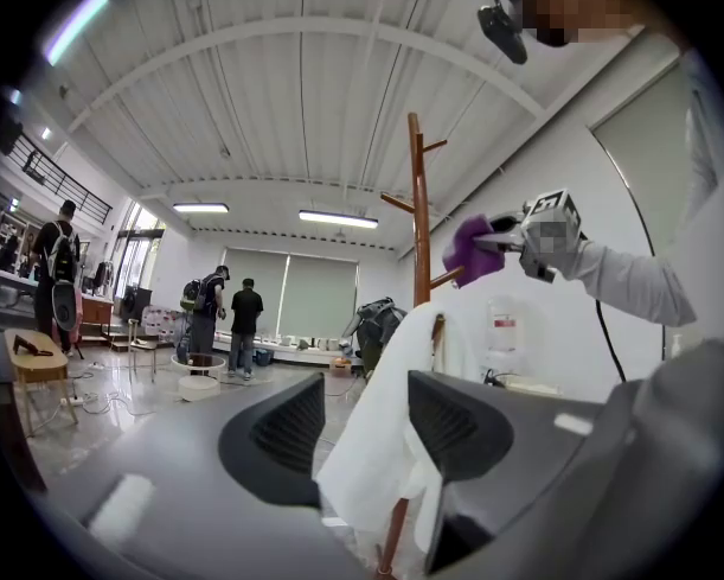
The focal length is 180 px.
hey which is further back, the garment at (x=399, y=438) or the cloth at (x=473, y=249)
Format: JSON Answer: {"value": "cloth"}
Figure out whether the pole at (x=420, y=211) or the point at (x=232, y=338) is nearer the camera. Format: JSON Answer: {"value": "pole at (x=420, y=211)"}
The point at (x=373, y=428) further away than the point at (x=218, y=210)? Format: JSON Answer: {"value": false}
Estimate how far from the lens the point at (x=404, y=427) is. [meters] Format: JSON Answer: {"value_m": 0.21}
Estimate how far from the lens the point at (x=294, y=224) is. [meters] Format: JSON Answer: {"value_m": 3.35}
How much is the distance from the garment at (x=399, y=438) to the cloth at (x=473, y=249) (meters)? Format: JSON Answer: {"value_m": 0.37}
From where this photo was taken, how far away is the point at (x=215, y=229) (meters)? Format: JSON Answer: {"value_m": 3.51}
